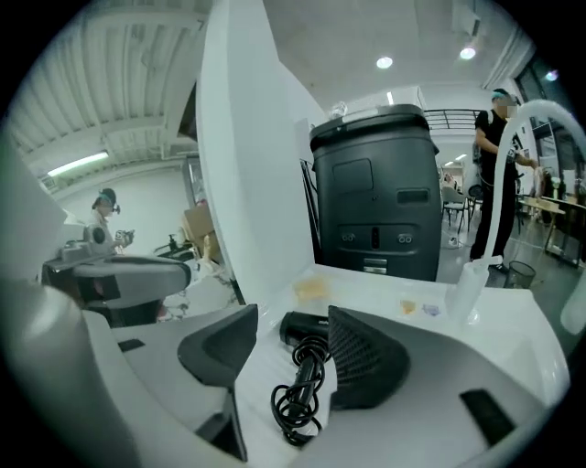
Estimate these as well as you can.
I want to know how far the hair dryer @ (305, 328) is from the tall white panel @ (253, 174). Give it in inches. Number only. 14.2
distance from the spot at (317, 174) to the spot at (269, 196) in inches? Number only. 14.3
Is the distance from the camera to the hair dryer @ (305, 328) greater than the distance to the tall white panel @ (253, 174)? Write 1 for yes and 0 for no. 0
